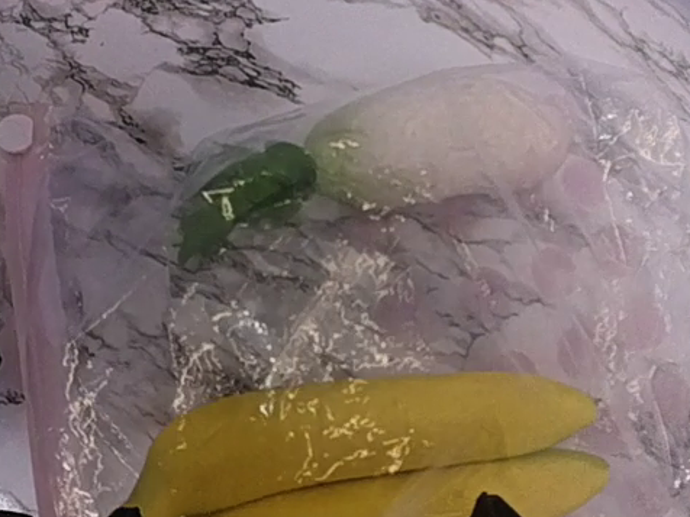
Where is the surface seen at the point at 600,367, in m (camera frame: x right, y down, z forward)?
(0.127, 0.052, 0.221)

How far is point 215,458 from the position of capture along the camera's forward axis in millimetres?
134

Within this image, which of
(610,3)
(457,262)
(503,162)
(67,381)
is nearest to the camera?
(67,381)

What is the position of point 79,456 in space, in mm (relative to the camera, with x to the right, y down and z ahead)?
(-103, 78, 165)

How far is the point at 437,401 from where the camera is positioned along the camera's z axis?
155 millimetres

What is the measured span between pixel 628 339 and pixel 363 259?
5.77 inches

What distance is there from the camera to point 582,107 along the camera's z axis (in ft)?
0.89

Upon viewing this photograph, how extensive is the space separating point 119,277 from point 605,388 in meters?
0.23

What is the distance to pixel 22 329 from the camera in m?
0.18

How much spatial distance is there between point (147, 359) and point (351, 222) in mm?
104

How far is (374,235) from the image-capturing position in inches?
8.61

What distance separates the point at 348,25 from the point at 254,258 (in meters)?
0.14

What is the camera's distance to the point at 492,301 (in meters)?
0.22

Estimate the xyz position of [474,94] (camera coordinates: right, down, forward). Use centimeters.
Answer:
(5.4, -6.7, 19.3)

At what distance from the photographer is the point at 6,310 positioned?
17.6 cm

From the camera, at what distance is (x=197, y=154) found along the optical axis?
0.21 m

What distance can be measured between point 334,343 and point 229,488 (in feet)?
0.26

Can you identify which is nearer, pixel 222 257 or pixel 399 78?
pixel 222 257

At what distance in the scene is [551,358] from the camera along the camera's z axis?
0.22 m

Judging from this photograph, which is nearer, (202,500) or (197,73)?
(202,500)

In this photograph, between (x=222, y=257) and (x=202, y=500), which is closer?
(x=202, y=500)

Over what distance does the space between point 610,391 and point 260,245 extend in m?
0.18

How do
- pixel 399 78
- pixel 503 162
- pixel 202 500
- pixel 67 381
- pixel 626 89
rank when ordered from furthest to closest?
pixel 626 89
pixel 399 78
pixel 503 162
pixel 67 381
pixel 202 500
